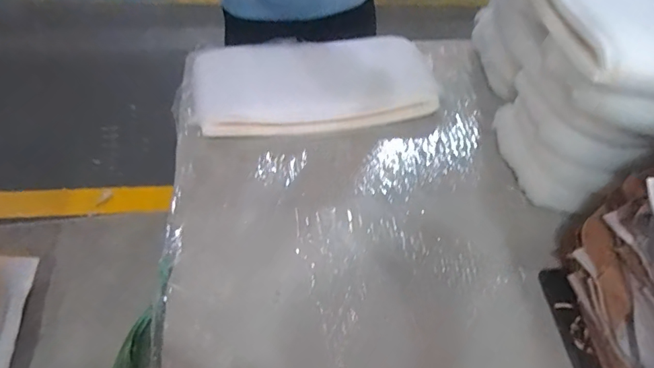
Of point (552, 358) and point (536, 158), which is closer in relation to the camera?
point (552, 358)

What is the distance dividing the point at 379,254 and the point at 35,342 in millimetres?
1178

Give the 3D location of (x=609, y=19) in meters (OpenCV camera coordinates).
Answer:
(0.394, -0.228, 0.654)

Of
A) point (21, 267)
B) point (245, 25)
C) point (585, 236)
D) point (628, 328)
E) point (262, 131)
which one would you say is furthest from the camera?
point (21, 267)

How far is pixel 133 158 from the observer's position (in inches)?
78.86

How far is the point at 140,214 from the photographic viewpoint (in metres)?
1.65

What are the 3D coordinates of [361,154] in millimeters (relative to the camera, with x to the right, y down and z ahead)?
(66, -56, 894)

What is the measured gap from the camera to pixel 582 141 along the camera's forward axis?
72.7cm

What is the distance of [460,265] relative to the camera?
75.1cm

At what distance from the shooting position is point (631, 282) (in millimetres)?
584

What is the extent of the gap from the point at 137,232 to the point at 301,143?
0.99m

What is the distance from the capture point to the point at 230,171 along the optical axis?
2.712 ft

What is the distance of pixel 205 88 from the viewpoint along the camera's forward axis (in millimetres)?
862

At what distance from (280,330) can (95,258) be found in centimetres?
111.1

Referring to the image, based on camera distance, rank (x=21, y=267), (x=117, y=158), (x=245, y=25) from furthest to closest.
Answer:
(x=117, y=158)
(x=21, y=267)
(x=245, y=25)

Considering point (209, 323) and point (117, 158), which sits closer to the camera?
point (209, 323)

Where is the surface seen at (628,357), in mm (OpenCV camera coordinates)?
(369, 213, 576)

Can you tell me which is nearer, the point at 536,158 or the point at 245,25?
the point at 536,158

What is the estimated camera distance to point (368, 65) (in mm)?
932

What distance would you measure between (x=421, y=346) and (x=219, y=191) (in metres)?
0.41

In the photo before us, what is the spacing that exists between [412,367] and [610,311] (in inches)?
10.45

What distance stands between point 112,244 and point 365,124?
1.09 m

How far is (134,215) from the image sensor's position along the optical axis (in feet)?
5.45
